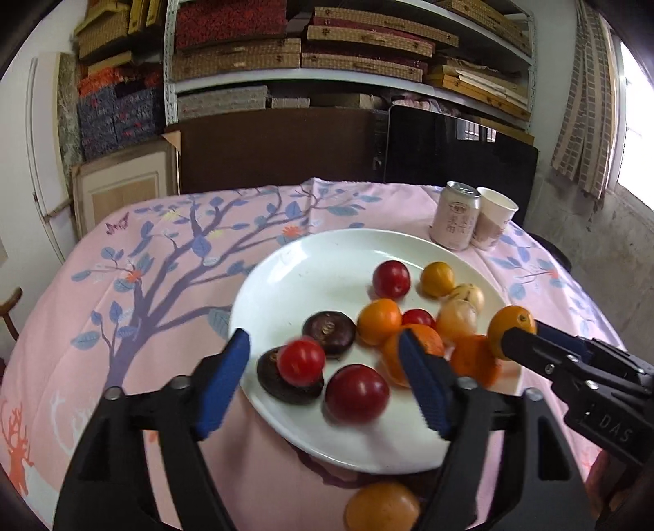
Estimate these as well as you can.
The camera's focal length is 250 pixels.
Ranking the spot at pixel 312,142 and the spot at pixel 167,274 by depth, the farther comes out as the spot at pixel 312,142.
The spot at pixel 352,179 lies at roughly 1.05m from the camera.
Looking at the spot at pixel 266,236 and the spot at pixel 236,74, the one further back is the spot at pixel 236,74.
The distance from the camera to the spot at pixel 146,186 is 0.84m.
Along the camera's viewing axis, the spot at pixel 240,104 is 0.85m out.
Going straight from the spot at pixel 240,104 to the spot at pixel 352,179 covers 0.60m.
